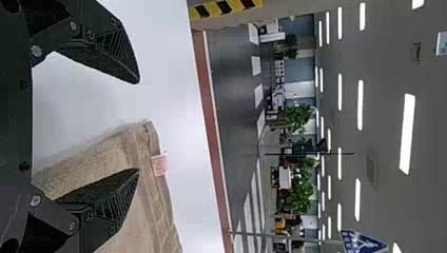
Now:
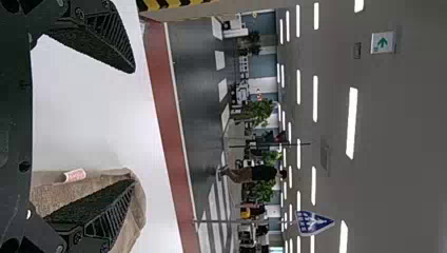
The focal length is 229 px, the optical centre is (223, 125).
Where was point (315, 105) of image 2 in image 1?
[360, 112]
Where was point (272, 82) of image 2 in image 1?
[309, 86]
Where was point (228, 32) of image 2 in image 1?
[264, 36]
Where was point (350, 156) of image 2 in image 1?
[405, 171]
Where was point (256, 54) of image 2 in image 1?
[293, 57]
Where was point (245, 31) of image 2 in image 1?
[281, 34]
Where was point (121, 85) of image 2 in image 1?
[175, 122]
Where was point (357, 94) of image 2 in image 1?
[415, 101]
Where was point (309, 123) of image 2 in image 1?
[352, 132]
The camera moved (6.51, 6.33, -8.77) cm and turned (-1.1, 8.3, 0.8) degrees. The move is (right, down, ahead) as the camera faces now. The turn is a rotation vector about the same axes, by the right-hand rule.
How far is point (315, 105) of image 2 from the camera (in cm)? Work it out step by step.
In image 1: (360, 112)
Lens distortion: small
With the camera's turn undone = (360, 112) rotated by (1.1, -8.3, -0.8) degrees = (318, 107)
Parallax in x = 318 - 315 = 3 px, too small to triangulate
Estimated depth ≈ 626.2 cm
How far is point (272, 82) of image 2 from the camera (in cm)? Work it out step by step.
In image 1: (309, 86)
Lens distortion: small
With the camera's turn undone = (309, 86) rotated by (1.1, -8.3, -0.8) degrees = (273, 82)
Parallax in x = 273 - 272 = 1 px, too small to triangulate
Estimated depth ≈ 1107.1 cm
